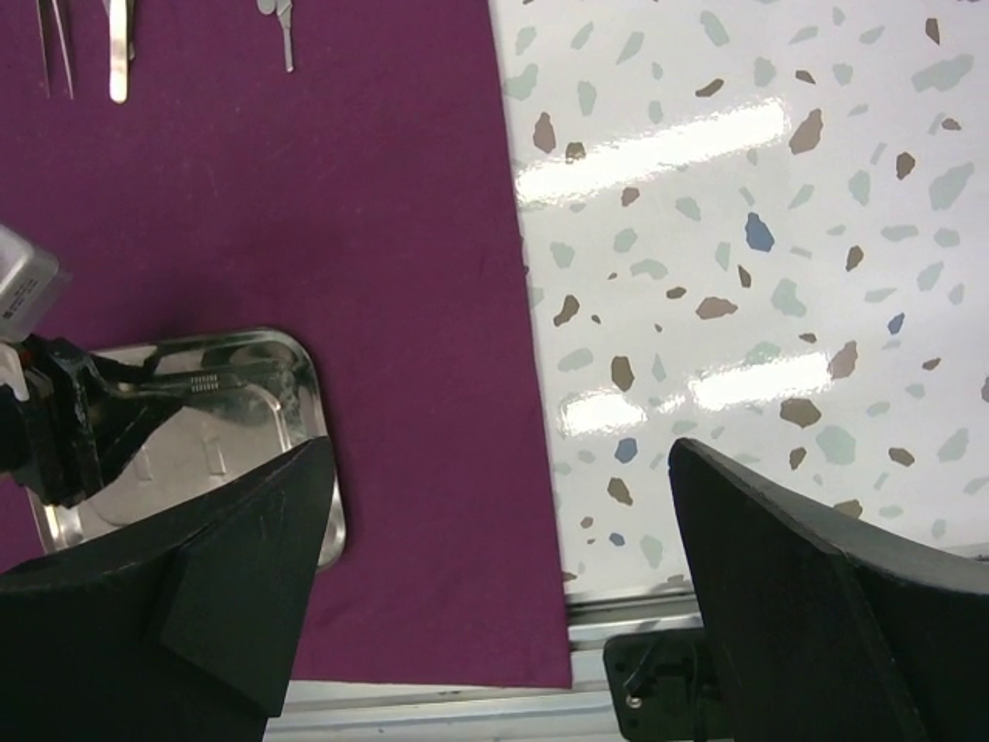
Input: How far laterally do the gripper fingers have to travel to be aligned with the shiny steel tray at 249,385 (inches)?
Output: 6.5 in left
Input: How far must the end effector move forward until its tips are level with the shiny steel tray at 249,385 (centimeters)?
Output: 16.6 cm
